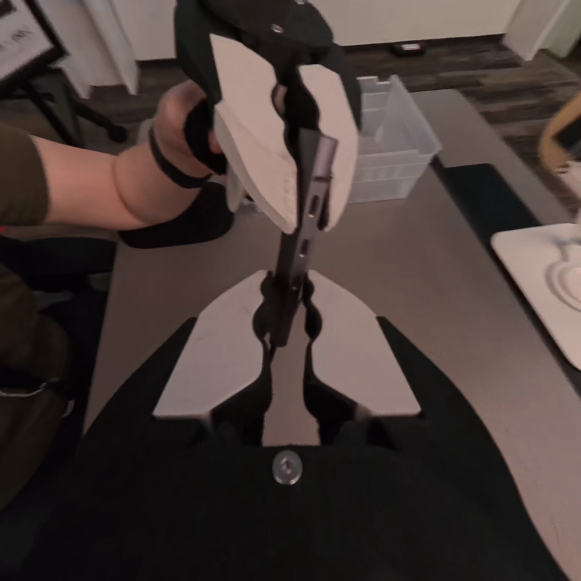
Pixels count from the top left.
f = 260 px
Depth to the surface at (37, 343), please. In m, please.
0.357 meters
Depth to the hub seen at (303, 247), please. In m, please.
0.113 meters
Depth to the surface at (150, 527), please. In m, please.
0.043 meters
